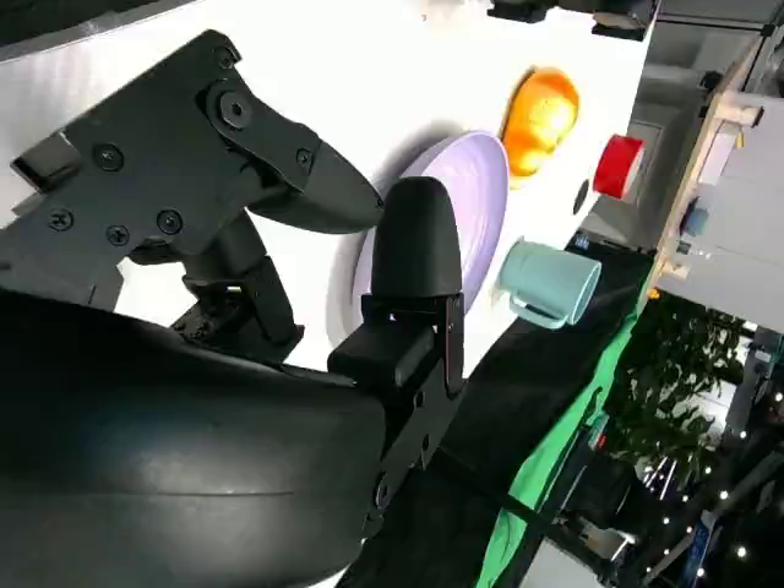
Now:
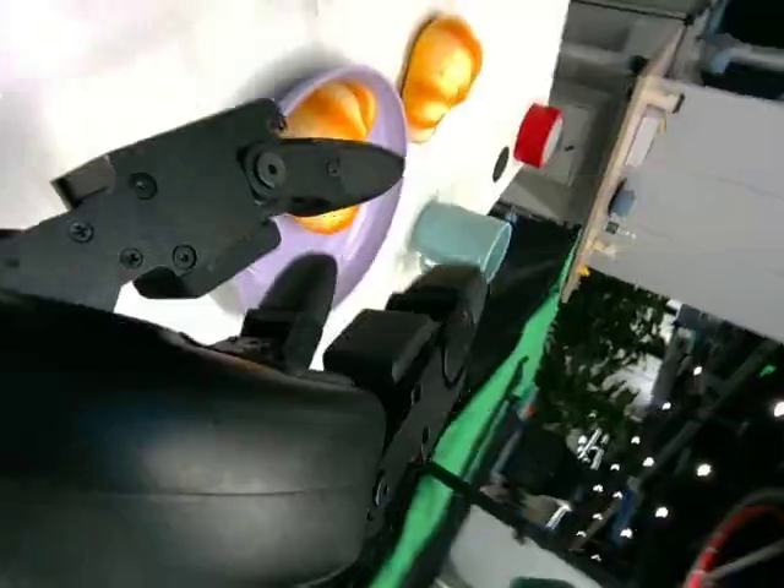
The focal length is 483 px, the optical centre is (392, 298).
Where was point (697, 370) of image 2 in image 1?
[778, 397]
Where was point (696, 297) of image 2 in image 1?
[780, 320]
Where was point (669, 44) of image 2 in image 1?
[746, 58]
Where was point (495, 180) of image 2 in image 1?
[575, 213]
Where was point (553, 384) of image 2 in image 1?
[619, 410]
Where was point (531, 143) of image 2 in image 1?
[611, 175]
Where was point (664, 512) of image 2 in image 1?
[742, 552]
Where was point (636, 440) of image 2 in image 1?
[709, 470]
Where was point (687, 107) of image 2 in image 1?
[766, 120]
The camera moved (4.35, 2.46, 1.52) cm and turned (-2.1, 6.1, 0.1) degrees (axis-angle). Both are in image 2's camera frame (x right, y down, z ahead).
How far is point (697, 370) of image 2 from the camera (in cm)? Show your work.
In image 1: (778, 397)
Lens distortion: small
Corrected for the turn = (778, 397) rotated by (2.1, -6.1, -0.1) degrees = (698, 372)
Disparity in y = 372 − 370 = 2 px, too small to triangulate
Depth ≈ 495.4 cm
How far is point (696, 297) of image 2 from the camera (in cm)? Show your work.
In image 1: (780, 320)
Lens distortion: small
Corrected for the turn = (780, 320) rotated by (2.1, -6.1, -0.1) degrees = (702, 301)
Disparity in x = 702 − 696 = 6 px, too small to triangulate
Depth ≈ 261.3 cm
